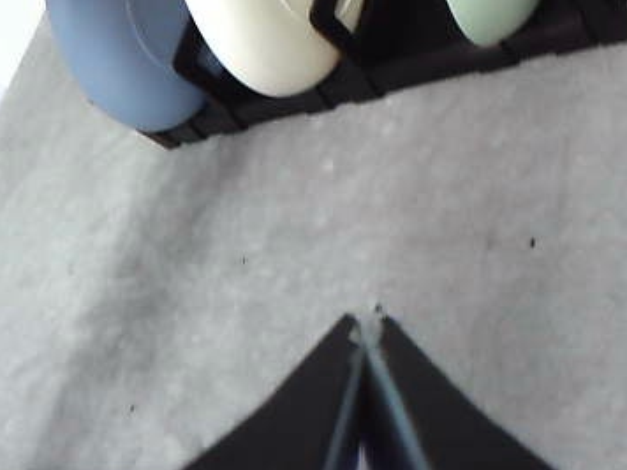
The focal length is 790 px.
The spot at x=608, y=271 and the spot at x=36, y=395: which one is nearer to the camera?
spot at x=608, y=271

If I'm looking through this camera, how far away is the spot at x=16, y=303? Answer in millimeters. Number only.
742

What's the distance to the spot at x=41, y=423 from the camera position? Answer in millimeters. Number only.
626

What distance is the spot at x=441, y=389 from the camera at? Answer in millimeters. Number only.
103

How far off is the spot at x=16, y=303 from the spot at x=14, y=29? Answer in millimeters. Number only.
525

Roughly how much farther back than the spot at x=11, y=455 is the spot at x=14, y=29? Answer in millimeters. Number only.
475

